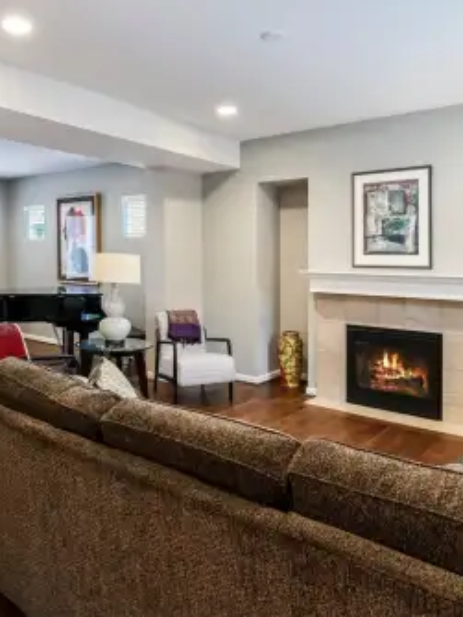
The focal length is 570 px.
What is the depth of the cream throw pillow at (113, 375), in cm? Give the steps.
Endpoints: (90, 371), (139, 395)
Real span ≈ 22.4 cm
Span in the image = √((139 − 90)² + (395 − 371)²) = 55 px
Distance = focal length × real span / span in the image = 570 × 22.4 / 55 = 232.1 cm
